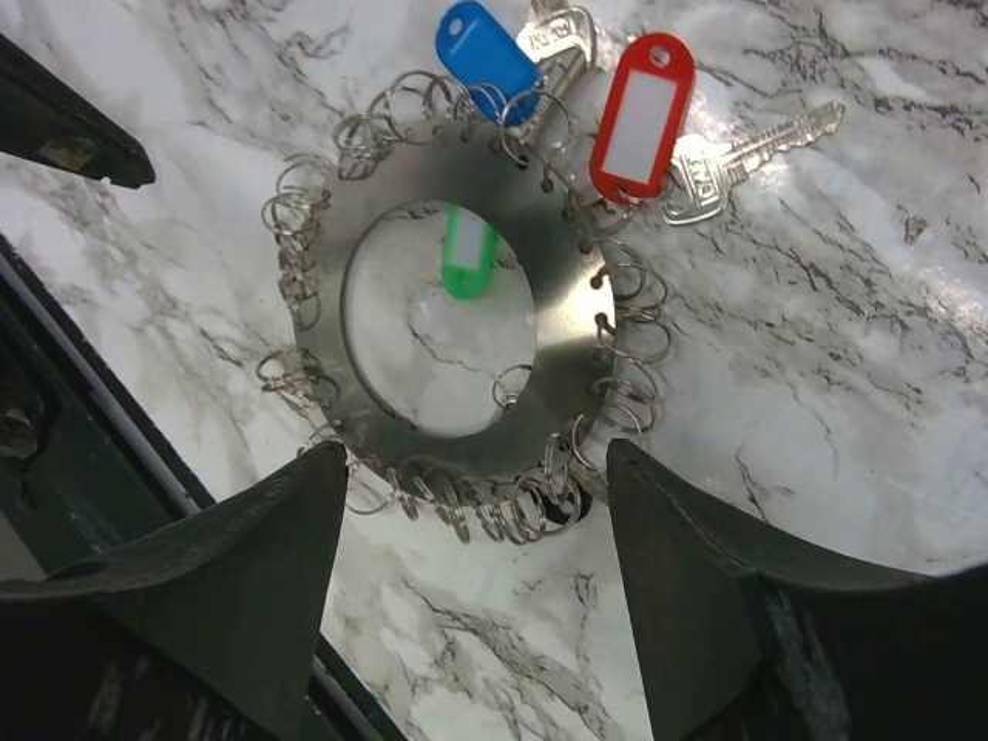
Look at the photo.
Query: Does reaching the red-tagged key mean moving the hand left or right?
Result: right
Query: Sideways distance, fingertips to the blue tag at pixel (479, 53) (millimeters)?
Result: right 1 mm
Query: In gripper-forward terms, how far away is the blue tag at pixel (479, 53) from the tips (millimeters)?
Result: 126 mm
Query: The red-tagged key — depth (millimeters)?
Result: 176 mm
